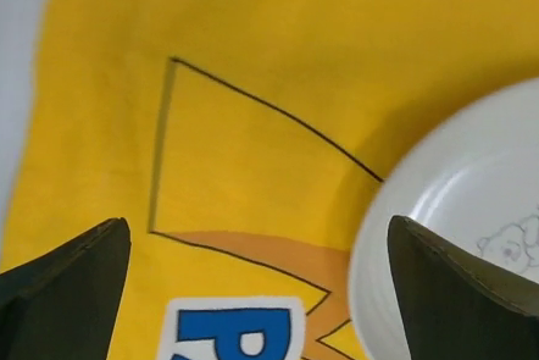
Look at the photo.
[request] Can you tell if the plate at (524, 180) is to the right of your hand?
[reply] Yes
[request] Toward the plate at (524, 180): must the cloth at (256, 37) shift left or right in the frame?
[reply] right
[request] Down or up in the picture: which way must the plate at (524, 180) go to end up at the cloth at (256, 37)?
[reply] up
